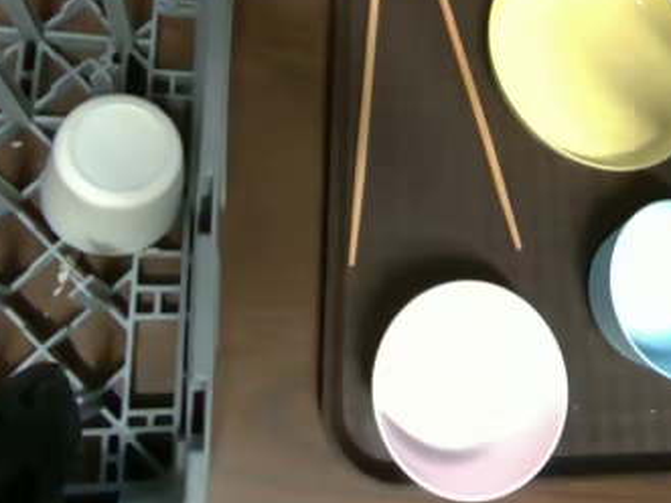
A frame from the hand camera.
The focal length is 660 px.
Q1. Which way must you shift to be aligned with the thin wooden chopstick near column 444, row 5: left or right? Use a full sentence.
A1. Relative to my fingers, the thin wooden chopstick near column 444, row 5 is on my right.

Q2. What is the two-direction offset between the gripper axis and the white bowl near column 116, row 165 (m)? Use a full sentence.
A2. In the gripper's own frame, pointing the fingers straight at the white bowl near column 116, row 165 calls for a shift of 0.122 meters left and 0.064 meters down.

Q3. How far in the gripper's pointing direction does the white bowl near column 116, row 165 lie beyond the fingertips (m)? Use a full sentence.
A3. The along-axis distance from the fingertips to the white bowl near column 116, row 165 works out to 0.201 meters.

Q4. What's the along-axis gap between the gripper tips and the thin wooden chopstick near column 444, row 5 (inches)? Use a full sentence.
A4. Moving straight along its axis, the tool tip reaches the level of the thin wooden chopstick near column 444, row 5 after 16.8 inches.

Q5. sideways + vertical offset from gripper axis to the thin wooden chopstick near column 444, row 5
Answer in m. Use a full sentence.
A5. The alignment correction needed for the thin wooden chopstick near column 444, row 5 in gripper coordinates is 0.048 meters right and 0.041 meters down.

